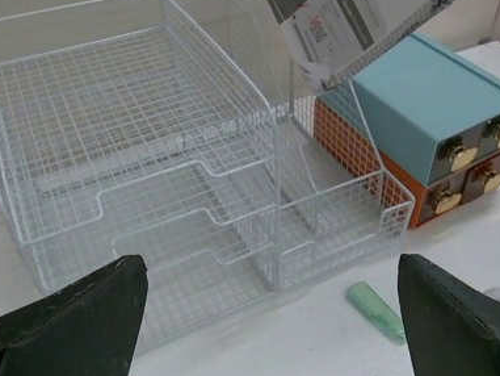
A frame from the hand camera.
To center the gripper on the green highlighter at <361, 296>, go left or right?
right

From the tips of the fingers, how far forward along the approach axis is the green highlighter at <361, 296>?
20.8 cm

